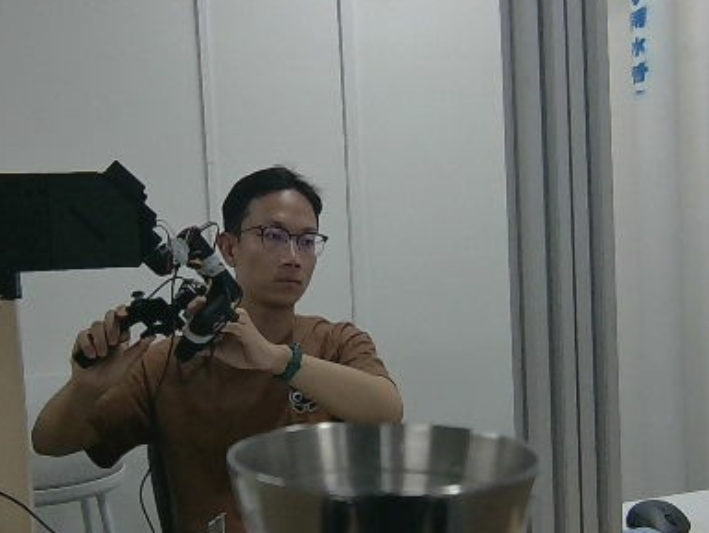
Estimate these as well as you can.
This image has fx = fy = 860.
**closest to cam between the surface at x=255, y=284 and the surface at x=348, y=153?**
surface at x=255, y=284

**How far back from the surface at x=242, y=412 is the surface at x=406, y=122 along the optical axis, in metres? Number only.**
1.06

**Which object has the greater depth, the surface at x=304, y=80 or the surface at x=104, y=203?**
surface at x=304, y=80

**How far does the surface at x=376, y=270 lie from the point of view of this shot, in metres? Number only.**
2.55

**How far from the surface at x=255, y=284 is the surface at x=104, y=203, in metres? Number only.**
0.54

